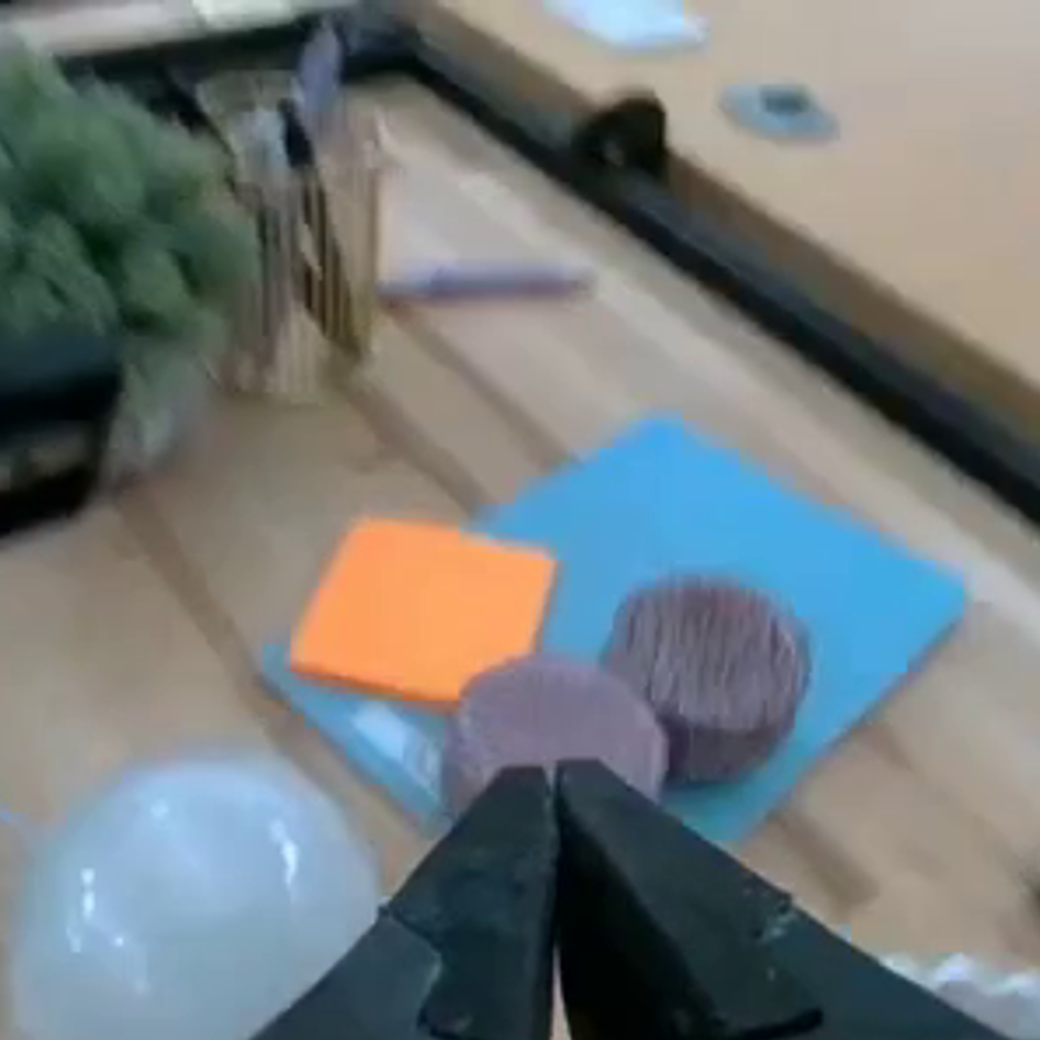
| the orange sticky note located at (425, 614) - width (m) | 0.08 |
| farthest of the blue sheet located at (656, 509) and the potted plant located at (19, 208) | blue sheet |
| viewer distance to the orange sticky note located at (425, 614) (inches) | 15 |
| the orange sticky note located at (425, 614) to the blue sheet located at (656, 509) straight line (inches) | 4 |
